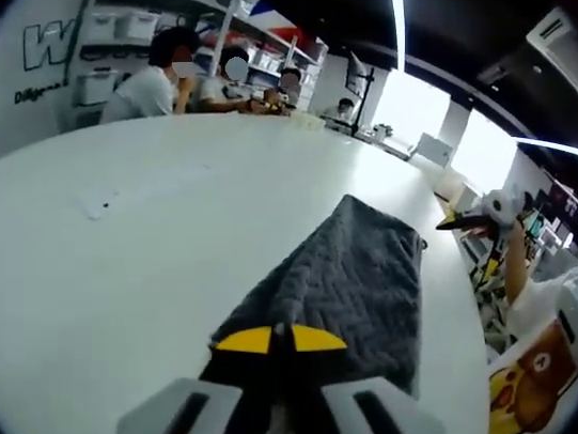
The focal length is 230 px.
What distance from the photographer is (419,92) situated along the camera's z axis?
14.118 ft

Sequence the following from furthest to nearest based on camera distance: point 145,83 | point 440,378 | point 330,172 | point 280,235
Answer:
1. point 145,83
2. point 330,172
3. point 280,235
4. point 440,378

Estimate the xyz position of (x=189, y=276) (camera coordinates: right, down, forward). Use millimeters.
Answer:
(-101, 60, 208)

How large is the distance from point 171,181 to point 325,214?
283mm

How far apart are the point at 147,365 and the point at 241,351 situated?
0.11 meters

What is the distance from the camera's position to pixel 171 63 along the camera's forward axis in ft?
2.59

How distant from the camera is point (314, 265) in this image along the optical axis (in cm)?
23.0

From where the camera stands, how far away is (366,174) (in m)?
0.76

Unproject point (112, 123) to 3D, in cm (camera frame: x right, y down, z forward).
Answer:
(-65.6, -35.2, 59.0)

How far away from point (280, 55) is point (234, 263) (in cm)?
421.0

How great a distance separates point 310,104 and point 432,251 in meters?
5.53

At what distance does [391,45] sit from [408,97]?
1.50 meters

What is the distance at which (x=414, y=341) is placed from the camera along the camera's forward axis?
0.530 feet

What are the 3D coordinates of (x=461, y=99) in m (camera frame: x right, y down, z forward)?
(4.309, -2.984, 3.826)

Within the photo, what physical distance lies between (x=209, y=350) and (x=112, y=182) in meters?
0.33

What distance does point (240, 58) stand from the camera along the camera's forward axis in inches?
55.46

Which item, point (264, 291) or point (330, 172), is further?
point (330, 172)

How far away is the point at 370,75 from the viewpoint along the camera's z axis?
5.608 ft

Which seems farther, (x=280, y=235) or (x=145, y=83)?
(x=145, y=83)

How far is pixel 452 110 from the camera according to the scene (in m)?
4.08

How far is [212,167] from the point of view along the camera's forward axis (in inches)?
17.62

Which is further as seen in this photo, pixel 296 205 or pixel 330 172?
pixel 330 172

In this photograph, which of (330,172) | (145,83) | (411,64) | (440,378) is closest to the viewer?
(440,378)
